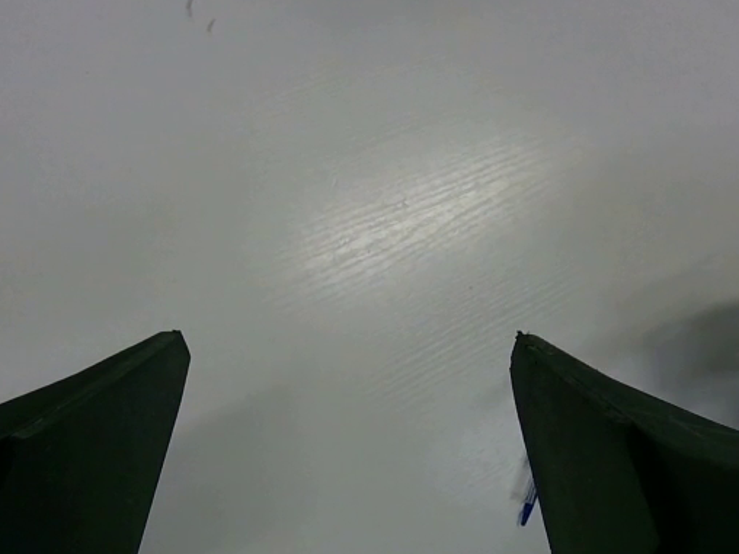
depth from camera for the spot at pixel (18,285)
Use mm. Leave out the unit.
310
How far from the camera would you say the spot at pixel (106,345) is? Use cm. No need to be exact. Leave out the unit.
32
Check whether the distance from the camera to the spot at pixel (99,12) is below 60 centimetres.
Yes.
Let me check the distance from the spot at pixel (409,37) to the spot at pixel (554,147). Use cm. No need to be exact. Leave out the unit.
12
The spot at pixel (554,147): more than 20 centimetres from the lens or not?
Yes.
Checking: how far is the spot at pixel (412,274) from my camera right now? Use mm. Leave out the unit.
364
